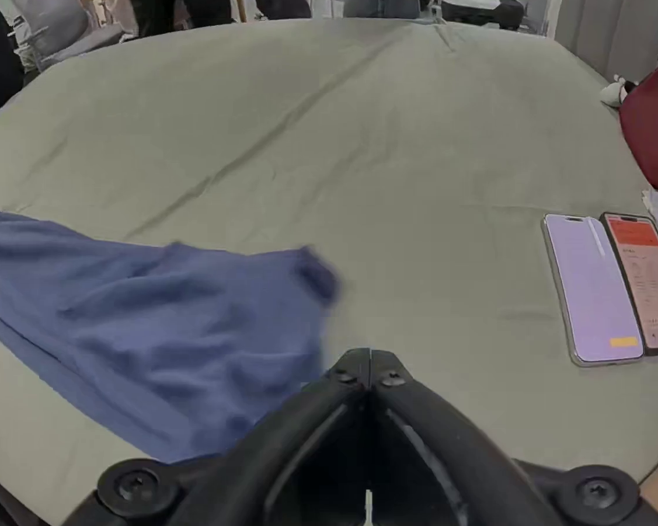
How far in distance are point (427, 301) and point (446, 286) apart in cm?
2.1

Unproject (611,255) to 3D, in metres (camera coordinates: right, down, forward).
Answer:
(0.268, 0.005, 0.241)

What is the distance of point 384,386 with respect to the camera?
0.287 feet

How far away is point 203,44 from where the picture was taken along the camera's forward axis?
0.710m

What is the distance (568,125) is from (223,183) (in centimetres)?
49.2

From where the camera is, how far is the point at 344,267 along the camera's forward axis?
0.272m

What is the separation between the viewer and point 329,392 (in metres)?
0.088

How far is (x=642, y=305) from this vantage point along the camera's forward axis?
0.677ft

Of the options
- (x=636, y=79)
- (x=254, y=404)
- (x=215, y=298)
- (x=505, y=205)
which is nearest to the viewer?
(x=254, y=404)

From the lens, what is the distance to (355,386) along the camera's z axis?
9.0 centimetres

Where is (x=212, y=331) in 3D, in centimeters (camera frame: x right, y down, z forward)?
(-8.8, 5.3, 24.3)

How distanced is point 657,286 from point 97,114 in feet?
2.849

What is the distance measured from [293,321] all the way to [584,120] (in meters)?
0.528

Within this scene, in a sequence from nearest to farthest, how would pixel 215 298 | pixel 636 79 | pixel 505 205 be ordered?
pixel 215 298, pixel 505 205, pixel 636 79

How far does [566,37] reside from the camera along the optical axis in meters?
0.614

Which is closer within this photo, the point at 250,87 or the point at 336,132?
the point at 336,132

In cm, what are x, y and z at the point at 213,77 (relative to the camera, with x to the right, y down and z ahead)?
(-23.0, -33.6, 54.0)

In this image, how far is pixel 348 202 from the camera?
12.43 inches

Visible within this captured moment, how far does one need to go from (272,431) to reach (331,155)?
331mm

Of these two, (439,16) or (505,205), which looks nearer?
(505,205)

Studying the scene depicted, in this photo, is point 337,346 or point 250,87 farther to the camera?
point 250,87

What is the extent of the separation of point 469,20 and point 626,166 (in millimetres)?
2565

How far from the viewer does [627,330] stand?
0.199 m
